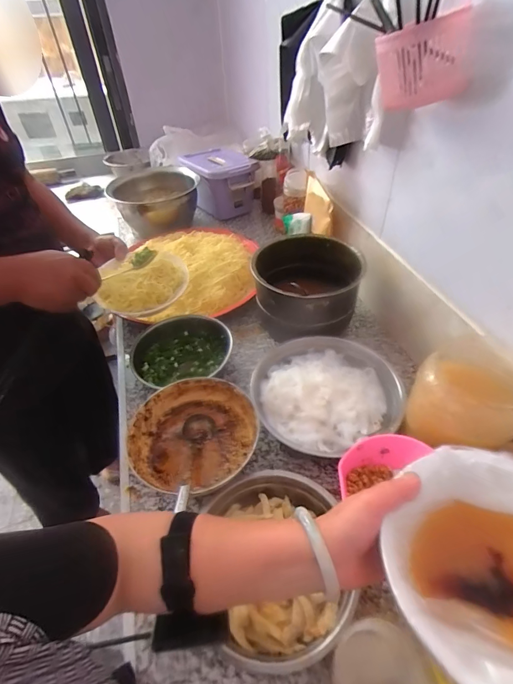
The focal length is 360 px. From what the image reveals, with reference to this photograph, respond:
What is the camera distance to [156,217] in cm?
113.2

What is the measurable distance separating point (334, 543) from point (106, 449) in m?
0.774

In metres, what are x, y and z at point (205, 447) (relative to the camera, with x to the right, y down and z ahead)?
(-0.085, 0.176, 0.598)

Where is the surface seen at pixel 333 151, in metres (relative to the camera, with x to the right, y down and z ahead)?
(0.169, -0.420, 0.791)

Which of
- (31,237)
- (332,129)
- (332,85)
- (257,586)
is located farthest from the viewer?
(332,129)

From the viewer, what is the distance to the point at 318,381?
668 millimetres

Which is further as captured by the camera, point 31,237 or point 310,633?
point 31,237

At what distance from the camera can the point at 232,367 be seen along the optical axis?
2.486 feet

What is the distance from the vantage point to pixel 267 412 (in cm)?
63.6

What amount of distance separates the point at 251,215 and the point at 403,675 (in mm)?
1187

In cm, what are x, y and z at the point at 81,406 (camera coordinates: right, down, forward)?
(-42.7, 15.8, 87.6)

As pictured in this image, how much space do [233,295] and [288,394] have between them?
1.130 feet

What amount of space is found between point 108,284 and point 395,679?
72.8 centimetres

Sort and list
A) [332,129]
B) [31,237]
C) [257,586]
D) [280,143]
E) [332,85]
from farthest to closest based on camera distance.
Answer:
[280,143] > [332,129] > [332,85] > [31,237] > [257,586]

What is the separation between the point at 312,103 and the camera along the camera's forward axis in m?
0.808

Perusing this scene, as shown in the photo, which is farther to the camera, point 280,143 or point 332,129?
point 280,143

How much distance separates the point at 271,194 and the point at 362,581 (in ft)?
4.116

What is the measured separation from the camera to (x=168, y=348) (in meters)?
0.777

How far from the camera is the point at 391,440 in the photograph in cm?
51.8

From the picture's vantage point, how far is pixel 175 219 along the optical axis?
46.81 inches

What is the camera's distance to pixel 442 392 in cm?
46.2

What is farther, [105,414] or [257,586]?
[105,414]

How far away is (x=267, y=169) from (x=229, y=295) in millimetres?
573
